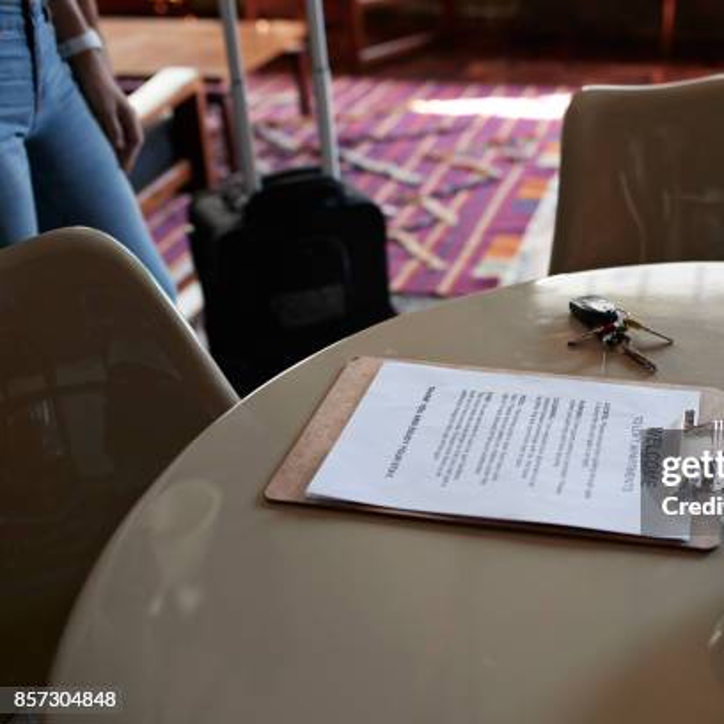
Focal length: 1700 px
Query: real length of the printed document?
Result: 0.28 m
Query: What's the depth to the set of keys?
Result: 1.41 m
Query: How much distance lies between the set of keys seen at (611, 329) and the printed document seen at (499, 444), point to point?
Result: 0.17 m
Query: How far does the camera sit from the printed document?
Result: 1.30 m
